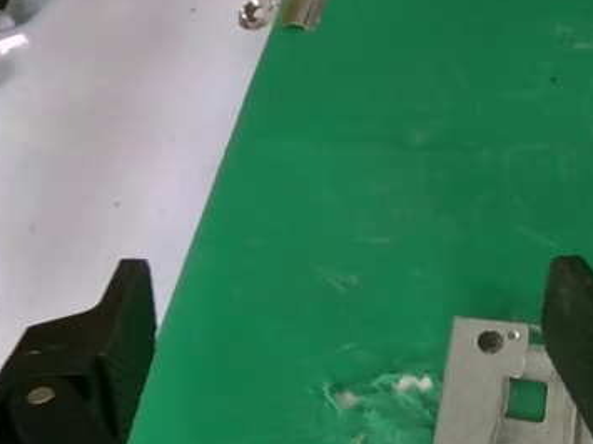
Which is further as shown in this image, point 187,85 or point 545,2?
point 187,85

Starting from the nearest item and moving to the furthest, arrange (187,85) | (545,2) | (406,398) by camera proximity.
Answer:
(406,398) → (545,2) → (187,85)

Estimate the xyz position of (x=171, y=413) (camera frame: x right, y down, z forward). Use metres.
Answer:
(-0.047, 0.072, 0.269)

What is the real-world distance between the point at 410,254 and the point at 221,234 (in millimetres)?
80

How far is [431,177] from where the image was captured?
294 mm

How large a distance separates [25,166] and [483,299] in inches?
15.17

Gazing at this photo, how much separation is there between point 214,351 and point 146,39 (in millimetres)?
366

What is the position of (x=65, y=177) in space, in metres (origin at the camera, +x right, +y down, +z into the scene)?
(-0.162, -0.031, 0.514)

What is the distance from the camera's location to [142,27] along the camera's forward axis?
58.7 centimetres

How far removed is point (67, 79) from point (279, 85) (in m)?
0.294

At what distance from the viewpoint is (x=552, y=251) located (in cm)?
26.3

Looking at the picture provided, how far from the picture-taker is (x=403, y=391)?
25.0 centimetres

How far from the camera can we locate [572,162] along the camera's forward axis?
0.281 metres

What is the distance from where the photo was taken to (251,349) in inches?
10.80

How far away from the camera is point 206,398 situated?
0.269m

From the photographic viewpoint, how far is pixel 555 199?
27.4 cm

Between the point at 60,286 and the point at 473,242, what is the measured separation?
286 millimetres

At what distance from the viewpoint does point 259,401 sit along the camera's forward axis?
0.861ft

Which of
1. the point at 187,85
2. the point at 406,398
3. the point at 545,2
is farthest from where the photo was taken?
the point at 187,85

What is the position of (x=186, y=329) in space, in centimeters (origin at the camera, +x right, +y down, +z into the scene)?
(-4.4, 4.3, 28.7)

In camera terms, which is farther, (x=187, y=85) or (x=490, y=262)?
(x=187, y=85)

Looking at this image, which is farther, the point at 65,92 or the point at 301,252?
the point at 65,92

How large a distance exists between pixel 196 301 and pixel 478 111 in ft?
0.463
